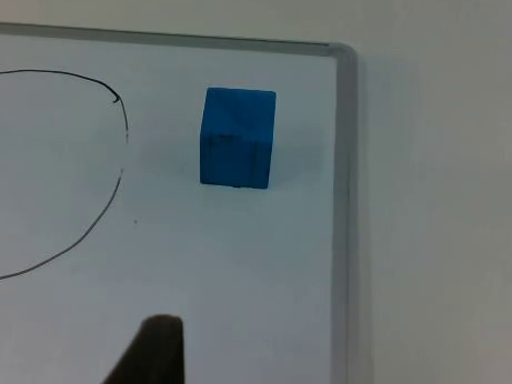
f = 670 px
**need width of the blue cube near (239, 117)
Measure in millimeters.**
about 48 millimeters

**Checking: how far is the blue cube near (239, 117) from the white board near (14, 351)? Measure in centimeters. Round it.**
about 20 centimeters

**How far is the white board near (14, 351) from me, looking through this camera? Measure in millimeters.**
about 403 millimeters

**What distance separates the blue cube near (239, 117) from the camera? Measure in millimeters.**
about 456 millimeters

